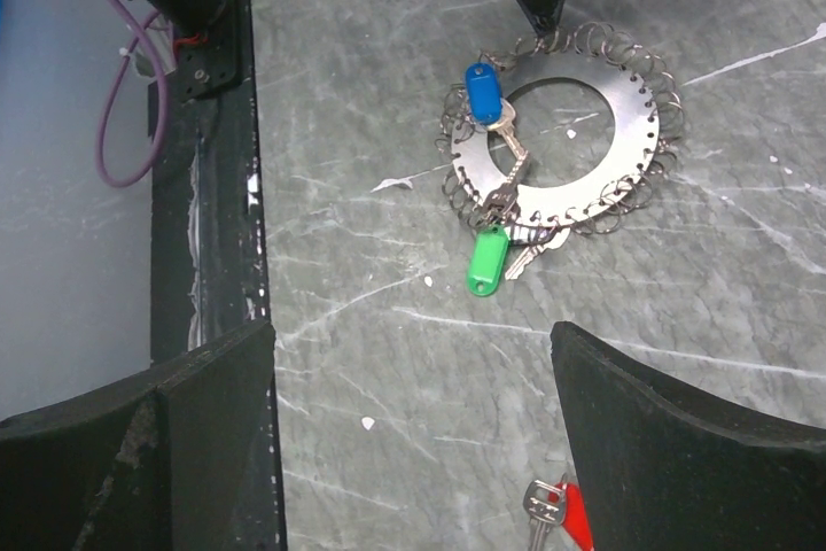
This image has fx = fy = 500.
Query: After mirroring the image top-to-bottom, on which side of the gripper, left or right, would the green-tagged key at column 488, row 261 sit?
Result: Right.
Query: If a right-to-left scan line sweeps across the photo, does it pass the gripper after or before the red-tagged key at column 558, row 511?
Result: After.
